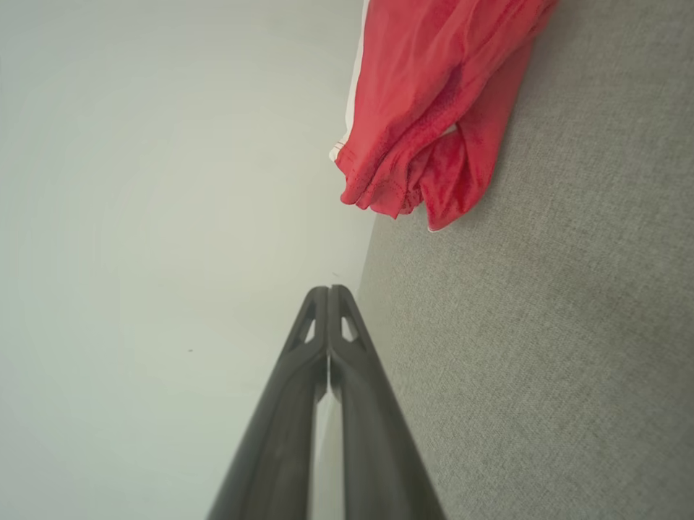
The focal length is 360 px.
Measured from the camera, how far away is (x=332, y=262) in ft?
2.076

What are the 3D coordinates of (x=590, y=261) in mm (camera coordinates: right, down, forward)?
(107, 1, 155)

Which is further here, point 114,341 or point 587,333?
point 114,341

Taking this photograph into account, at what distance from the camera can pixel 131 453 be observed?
0.703 meters

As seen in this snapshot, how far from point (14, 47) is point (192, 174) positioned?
0.868 feet

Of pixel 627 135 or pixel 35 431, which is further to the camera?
pixel 35 431

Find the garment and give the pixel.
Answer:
(428, 108)

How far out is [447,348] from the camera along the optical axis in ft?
0.794

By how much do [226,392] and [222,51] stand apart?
588 millimetres

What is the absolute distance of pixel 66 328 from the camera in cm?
60.1

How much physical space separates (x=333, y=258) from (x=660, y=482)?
1.776 feet

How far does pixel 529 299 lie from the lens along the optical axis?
0.600 ft

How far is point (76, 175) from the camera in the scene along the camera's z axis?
53.4 centimetres

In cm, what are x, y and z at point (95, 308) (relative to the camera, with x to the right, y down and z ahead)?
(-44.0, 8.5, 60.2)

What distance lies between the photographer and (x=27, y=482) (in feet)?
2.085

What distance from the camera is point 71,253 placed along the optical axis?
0.567 m

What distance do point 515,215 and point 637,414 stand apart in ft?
0.378

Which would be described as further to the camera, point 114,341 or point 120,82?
point 114,341
